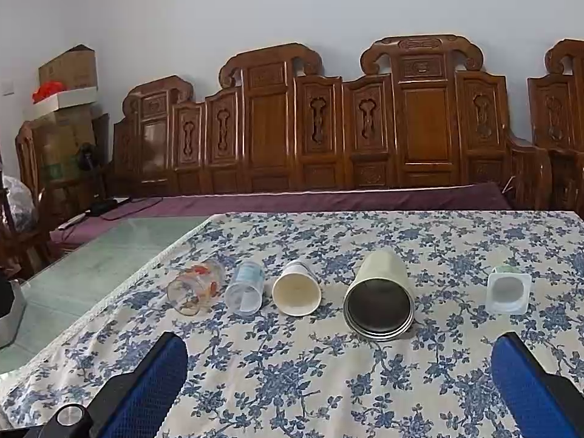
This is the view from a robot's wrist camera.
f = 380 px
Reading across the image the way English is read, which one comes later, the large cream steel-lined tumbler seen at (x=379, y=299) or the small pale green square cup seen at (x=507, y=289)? the small pale green square cup
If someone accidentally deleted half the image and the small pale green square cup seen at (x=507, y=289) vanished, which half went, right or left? right
